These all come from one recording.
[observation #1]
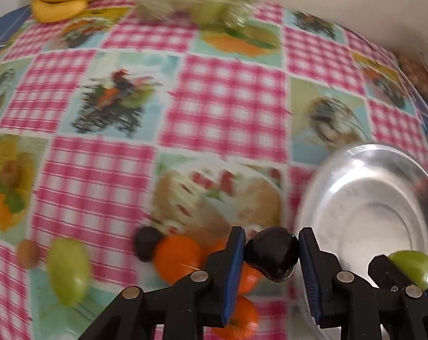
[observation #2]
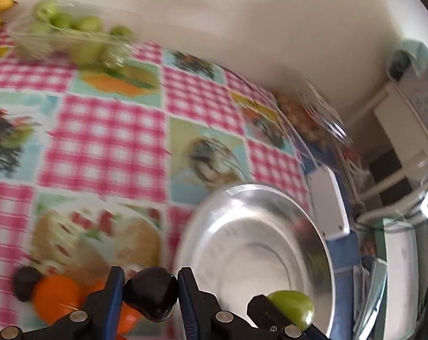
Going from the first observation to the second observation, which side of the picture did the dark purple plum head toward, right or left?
Left.
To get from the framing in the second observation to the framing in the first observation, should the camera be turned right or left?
Left.
